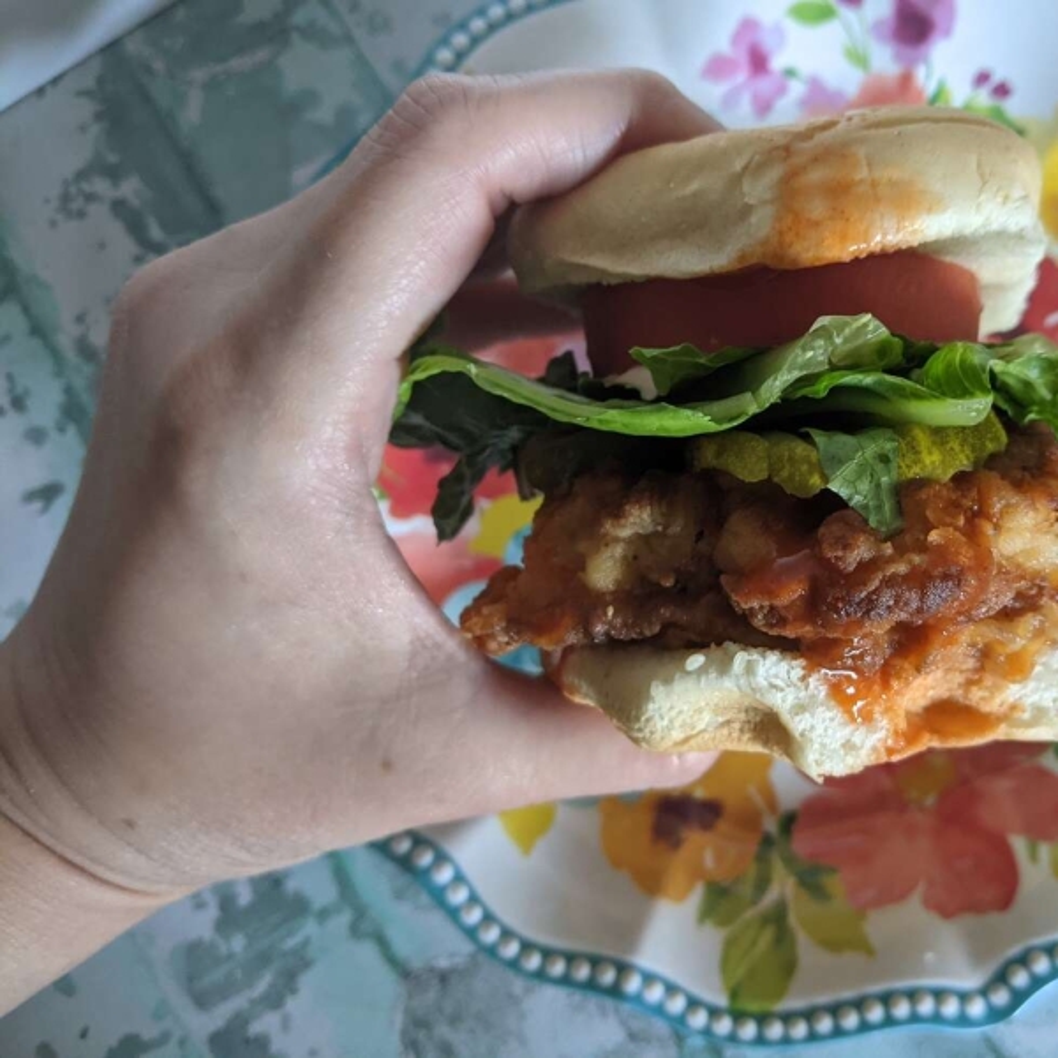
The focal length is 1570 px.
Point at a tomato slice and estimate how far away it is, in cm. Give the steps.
Position in the image: (780, 305)
Opposite edges: (586, 323), (977, 288)
Size in the image = sqrt((977 - 586)**2 + (323 - 288)**2) = 393 px
Physical size ~ 7.6 cm
Distance = focal length * physical size / size in the image = 1570 * 7.6 / 393 = 30.4 cm
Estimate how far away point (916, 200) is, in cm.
28.0
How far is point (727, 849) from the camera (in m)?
0.423
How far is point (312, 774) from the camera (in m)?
0.328
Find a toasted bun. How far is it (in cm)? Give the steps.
Position in the image: (801, 207)
Opposite edges: (515, 223), (1039, 191)
Size in the image = sqrt((1039 - 515)**2 + (223 - 191)**2) = 525 px
Physical size ~ 9.6 cm
Distance = focal length * physical size / size in the image = 1570 * 9.6 / 525 = 28.7 cm
